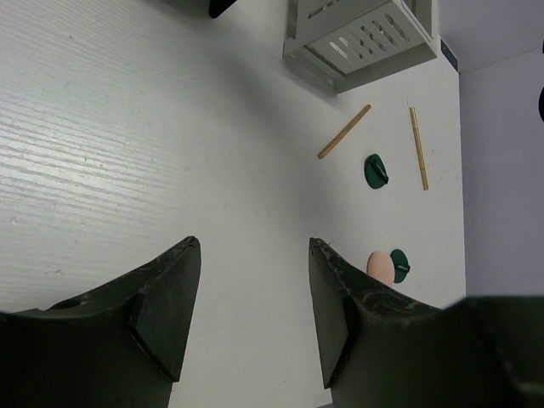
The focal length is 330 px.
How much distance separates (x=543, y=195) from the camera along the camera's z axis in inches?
27.45

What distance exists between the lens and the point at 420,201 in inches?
23.51

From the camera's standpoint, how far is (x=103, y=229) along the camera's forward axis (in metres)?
0.236

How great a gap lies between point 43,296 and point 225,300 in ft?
0.465

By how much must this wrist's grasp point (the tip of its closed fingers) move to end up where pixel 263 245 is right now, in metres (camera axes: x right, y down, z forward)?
(0.004, 0.021, 0.187)

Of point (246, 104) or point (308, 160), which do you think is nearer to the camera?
point (246, 104)

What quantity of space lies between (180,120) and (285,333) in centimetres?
23.4

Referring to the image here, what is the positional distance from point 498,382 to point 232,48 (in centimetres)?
34.9

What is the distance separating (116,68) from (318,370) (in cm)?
36.0

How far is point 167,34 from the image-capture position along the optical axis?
0.925 ft

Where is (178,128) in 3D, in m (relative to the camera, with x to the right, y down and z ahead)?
(-0.074, -0.066, 0.282)

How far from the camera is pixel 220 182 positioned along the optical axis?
30.7 centimetres

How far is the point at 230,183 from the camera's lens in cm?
31.5

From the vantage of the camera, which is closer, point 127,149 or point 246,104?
point 127,149

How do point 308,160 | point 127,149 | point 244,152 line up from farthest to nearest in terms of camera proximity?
point 308,160, point 244,152, point 127,149

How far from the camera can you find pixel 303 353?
36.4 cm

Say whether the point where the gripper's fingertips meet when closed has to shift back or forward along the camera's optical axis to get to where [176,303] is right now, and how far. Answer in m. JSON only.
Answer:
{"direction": "back", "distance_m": 0.041}

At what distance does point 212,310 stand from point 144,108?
0.178m

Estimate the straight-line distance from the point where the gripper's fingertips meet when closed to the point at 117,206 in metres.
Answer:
0.141

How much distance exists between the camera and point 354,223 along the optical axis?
448mm

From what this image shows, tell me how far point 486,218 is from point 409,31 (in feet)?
1.984

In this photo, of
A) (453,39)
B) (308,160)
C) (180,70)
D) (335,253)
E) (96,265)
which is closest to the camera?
(335,253)

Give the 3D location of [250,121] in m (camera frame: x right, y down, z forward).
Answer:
(-0.015, -0.087, 0.337)

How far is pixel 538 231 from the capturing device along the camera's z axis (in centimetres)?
69.2

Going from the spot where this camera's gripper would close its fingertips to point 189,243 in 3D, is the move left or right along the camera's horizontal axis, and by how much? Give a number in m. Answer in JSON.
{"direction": "left", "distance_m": 0.025}

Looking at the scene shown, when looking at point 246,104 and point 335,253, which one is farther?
point 246,104

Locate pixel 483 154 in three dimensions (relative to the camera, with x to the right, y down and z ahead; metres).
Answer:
(0.522, -0.127, 0.793)
